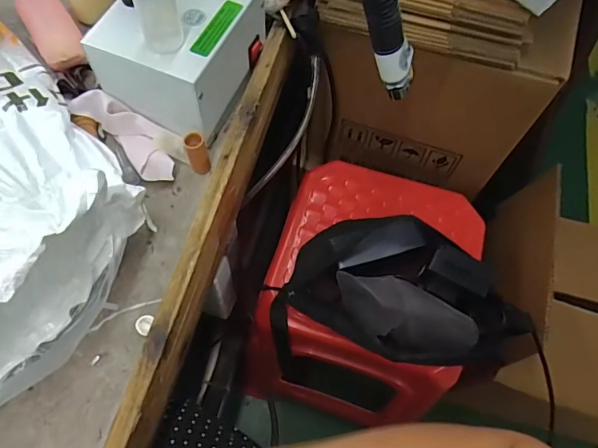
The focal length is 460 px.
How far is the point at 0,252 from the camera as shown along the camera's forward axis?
318 mm

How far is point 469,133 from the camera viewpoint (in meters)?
0.685

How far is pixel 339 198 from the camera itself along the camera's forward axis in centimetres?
70.4

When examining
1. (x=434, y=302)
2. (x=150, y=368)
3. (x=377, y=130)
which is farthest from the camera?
(x=377, y=130)

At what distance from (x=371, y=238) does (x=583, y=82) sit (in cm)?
128.4

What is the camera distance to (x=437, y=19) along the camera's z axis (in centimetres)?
55.1

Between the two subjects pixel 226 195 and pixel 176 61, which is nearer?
pixel 176 61

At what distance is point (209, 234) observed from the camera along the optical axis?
44.6cm

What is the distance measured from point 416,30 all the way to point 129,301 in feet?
1.509

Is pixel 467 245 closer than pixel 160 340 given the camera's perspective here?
No

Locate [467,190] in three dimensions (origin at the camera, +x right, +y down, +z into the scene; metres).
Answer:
(0.290, -0.059, 0.803)

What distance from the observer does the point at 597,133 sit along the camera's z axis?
4.629 feet

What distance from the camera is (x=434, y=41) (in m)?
0.571

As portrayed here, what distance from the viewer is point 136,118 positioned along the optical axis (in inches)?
19.72

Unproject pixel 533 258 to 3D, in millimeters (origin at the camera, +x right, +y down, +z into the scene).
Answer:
(347, 52, 691)

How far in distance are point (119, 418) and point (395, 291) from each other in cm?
33.9

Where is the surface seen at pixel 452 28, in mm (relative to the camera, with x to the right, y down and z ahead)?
(183, -233, 552)

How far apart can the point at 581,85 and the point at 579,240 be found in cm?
78.9

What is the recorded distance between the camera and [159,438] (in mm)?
456

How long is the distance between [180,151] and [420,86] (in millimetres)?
346

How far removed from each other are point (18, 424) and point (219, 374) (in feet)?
1.810

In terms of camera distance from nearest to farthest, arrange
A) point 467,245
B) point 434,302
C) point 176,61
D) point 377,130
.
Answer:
point 176,61 < point 434,302 < point 467,245 < point 377,130

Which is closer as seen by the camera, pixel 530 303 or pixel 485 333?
pixel 485 333
